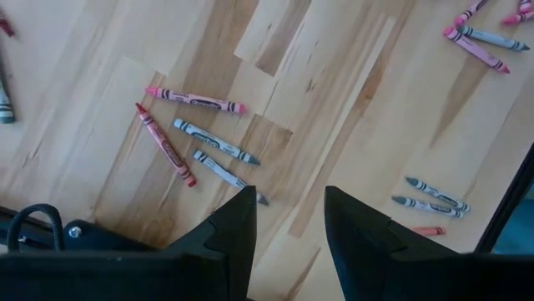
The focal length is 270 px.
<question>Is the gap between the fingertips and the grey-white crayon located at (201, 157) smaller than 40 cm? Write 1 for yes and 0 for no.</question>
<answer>1</answer>
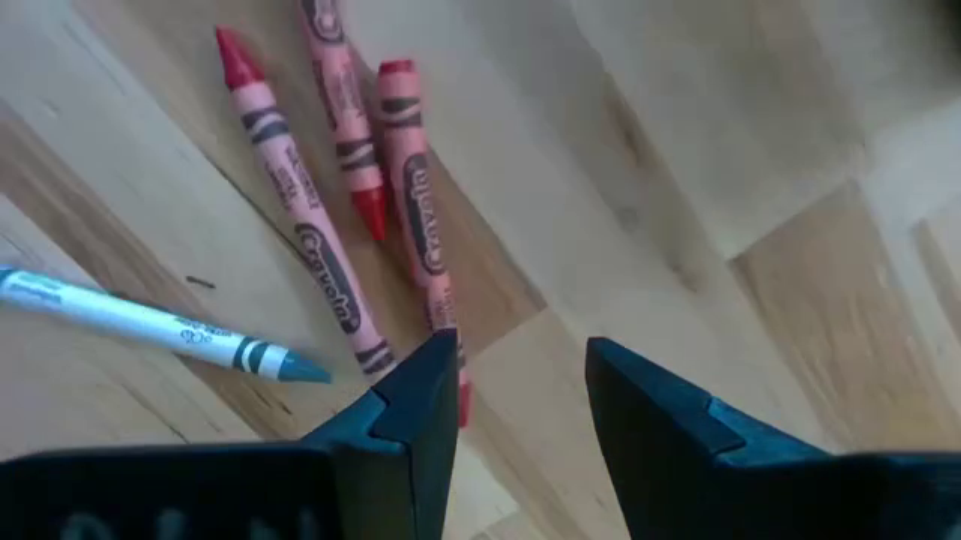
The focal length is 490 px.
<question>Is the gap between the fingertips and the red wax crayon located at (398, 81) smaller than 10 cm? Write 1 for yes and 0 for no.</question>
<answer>1</answer>
